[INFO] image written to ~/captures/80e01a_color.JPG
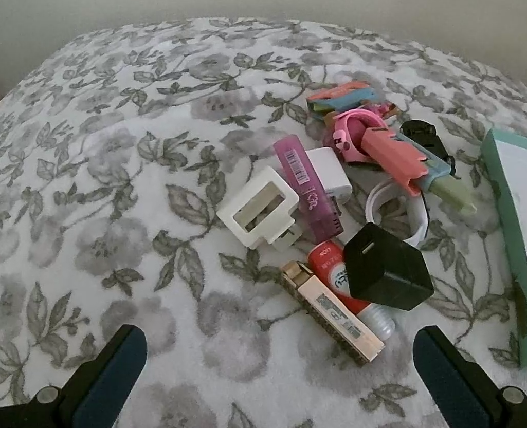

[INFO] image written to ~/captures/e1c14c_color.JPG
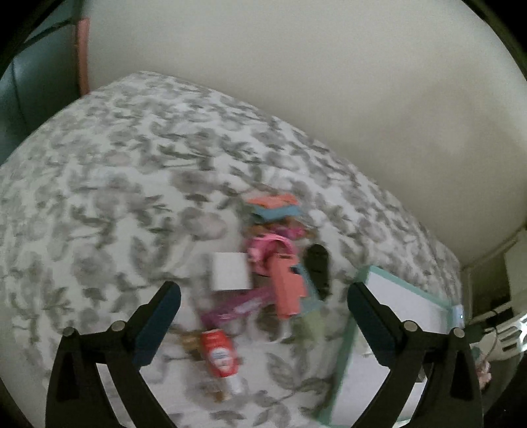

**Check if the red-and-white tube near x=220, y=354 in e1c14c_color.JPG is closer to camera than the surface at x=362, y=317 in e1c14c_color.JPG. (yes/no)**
no

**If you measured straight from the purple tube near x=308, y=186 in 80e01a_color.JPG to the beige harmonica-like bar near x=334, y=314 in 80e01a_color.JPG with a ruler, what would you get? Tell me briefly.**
It comes to 0.089 m.

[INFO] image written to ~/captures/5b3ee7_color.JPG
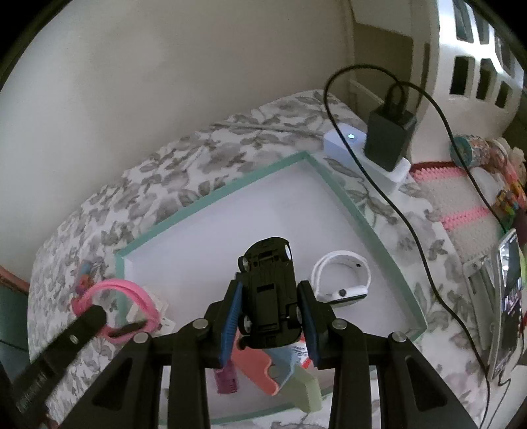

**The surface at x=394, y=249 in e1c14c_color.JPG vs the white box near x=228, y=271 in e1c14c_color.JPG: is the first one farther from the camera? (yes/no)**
yes

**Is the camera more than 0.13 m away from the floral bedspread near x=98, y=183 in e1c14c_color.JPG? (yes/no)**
yes

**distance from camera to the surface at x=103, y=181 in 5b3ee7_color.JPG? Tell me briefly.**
Roughly 0.417 m from the viewpoint.

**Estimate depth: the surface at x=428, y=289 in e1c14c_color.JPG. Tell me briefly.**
Estimated at 0.311 m.

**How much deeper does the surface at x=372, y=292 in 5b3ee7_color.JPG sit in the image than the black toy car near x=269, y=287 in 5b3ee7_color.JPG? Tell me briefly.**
By about 0.059 m.

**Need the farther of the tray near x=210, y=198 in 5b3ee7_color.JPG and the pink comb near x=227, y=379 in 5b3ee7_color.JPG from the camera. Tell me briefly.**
My answer is the tray.

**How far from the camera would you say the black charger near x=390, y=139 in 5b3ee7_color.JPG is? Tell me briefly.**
0.160 m.

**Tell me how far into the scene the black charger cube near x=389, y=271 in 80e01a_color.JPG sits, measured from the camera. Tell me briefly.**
That's 0.165 m.

